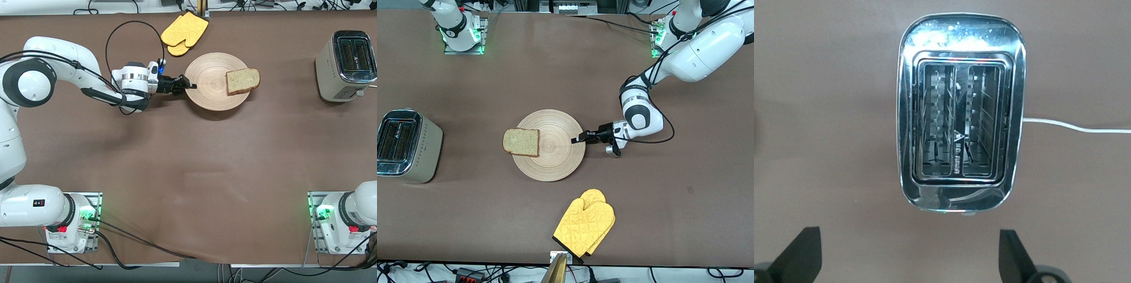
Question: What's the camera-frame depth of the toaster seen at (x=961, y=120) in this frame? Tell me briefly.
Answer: 38.5 cm from the camera.

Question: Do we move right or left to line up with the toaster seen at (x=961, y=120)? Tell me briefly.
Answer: The toaster seen at (x=961, y=120)? right.

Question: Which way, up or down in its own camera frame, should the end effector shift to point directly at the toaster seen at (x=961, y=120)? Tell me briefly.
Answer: Up from the camera's view.

